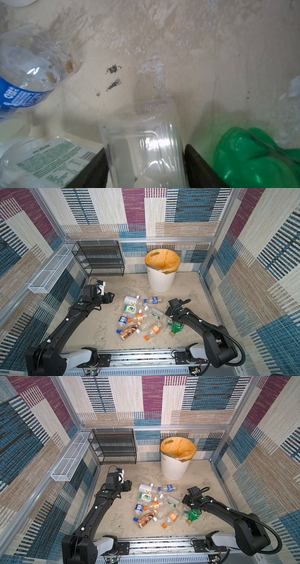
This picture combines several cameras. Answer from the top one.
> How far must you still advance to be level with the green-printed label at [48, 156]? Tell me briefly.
Estimated 2.0 centimeters.
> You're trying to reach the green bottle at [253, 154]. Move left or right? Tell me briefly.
I'm going with right.
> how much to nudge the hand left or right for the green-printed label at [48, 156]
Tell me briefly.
12.3 centimeters left, approximately.
